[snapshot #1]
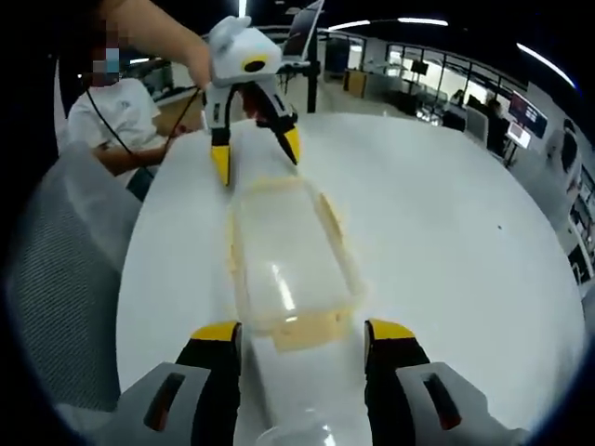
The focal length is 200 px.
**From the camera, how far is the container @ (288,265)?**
Close to 18.7 cm.

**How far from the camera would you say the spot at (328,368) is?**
The depth is 12.7 cm.

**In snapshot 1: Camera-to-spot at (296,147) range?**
Maybe 24.5 cm.

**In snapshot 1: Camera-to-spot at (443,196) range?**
Looks like 27.2 cm.

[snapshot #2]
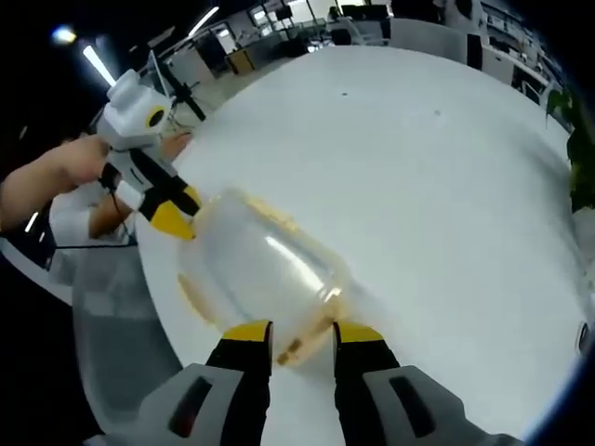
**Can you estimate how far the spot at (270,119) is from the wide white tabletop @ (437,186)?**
roughly 36.8 cm

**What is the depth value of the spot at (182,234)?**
Depth: 17.0 cm.

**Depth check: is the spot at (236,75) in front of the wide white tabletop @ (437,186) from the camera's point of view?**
no

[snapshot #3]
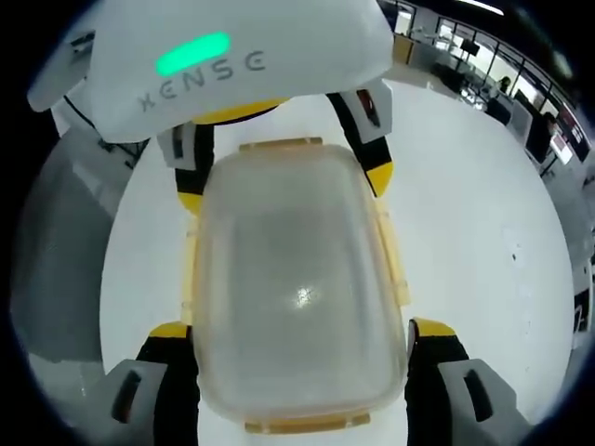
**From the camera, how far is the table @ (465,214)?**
About 19.3 cm from the camera.

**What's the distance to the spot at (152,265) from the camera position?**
Roughly 16.8 cm.

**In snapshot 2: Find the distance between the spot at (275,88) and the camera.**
Roughly 50.9 cm.

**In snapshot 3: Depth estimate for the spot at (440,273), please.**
16.2 cm, roughly.

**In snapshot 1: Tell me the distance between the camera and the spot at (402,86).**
Close to 320.5 cm.

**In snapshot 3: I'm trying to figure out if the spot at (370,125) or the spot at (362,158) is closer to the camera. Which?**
The closer one is the spot at (370,125).

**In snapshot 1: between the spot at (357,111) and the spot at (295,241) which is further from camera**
The spot at (357,111) is further away.

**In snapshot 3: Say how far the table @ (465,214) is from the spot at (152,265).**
That's roughly 38.6 cm.

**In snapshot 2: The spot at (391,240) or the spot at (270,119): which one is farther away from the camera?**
That's the spot at (270,119).

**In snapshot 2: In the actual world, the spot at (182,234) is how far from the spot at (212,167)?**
Somewhere around 26.8 cm.

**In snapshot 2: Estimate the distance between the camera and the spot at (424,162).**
About 22.6 cm from the camera.

